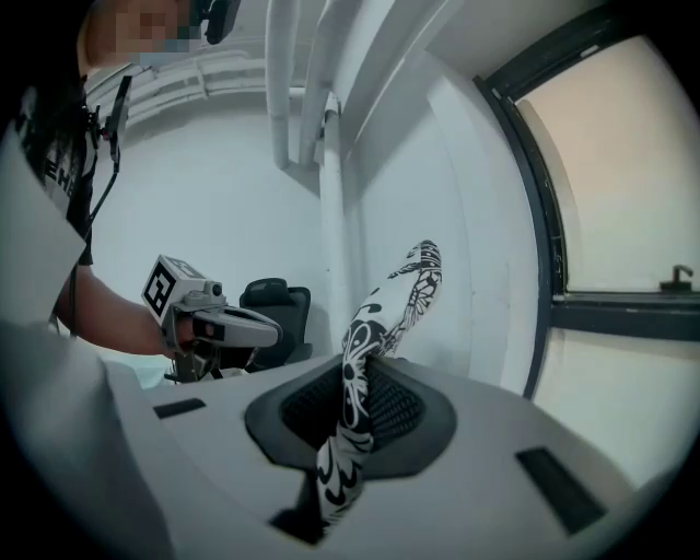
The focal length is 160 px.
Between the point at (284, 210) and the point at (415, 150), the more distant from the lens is the point at (284, 210).
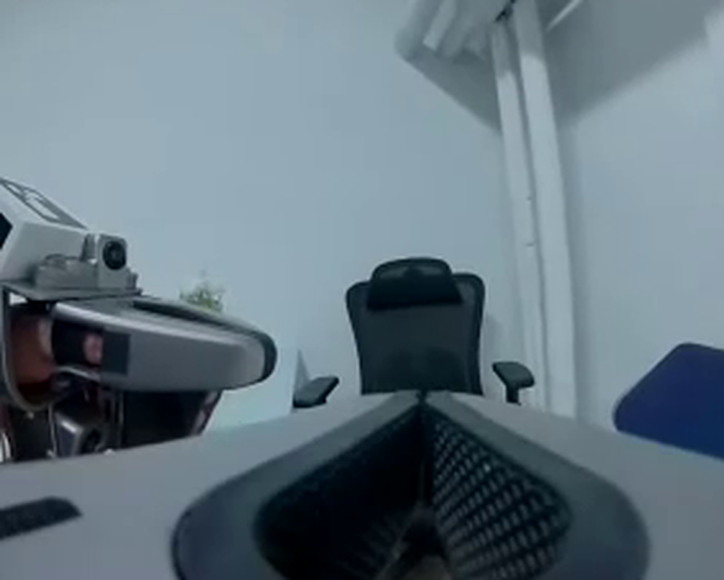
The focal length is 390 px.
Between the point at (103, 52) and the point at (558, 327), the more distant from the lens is the point at (103, 52).
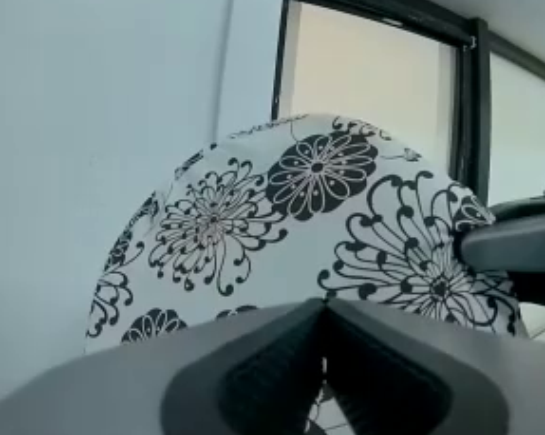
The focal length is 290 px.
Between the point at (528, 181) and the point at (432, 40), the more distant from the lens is the point at (528, 181).
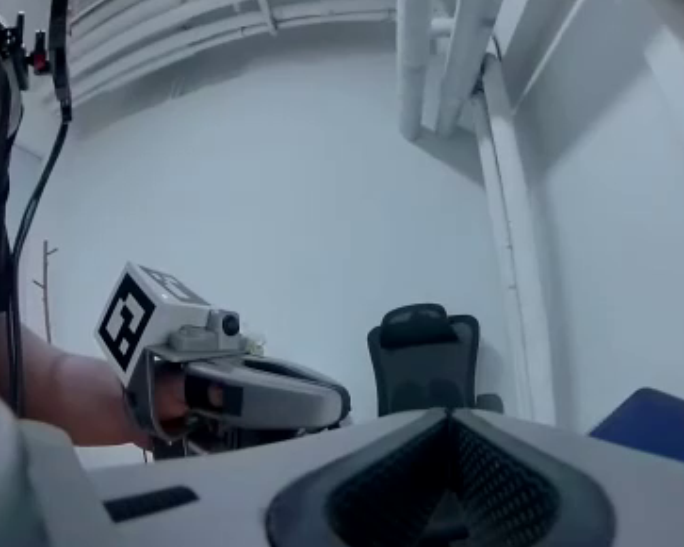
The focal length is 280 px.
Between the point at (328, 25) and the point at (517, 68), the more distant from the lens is the point at (328, 25).
